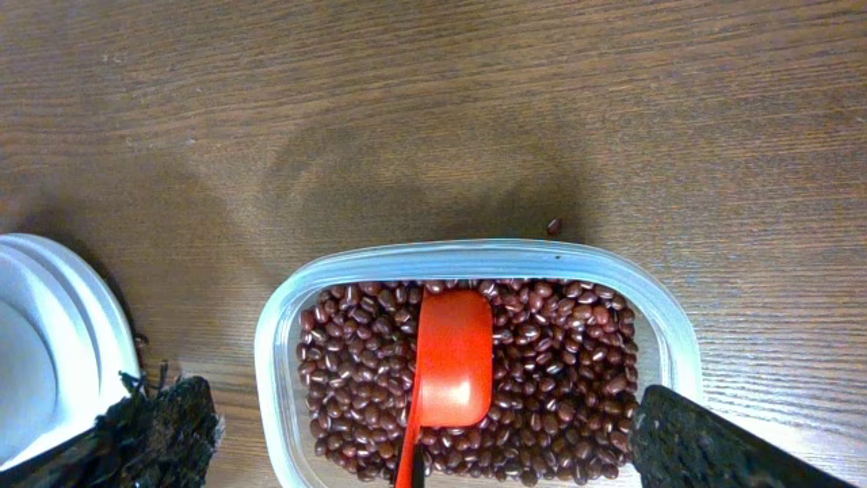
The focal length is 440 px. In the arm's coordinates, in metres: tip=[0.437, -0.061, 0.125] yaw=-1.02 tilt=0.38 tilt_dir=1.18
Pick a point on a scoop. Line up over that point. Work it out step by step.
Scoop: pixel (455, 324)
Where the gripper would land: (475, 312)
Gap right in the picture ~ -0.006 m
Gap up in the picture ~ -0.004 m
Picture right, in the arm's axes = (cos(yaw), sin(yaw)) = (cos(-1.02), sin(-1.02)) = (0.523, -0.852)
Picture up, in the arm's axes = (-sin(yaw), cos(yaw)) = (0.852, 0.523)
Move = gap right * picture right + gap up * picture up = -0.006 * (0.523, -0.852) + (-0.004) * (0.852, 0.523) = (-0.007, 0.003) m
Target = tip + move = (0.437, -0.061) + (-0.007, 0.003) = (0.430, -0.058) m
Distance to move = sqrt((-0.007)**2 + 0.003**2) = 0.008 m
Already lined up (within 0.02 m)? 0.008 < 0.02, so yes
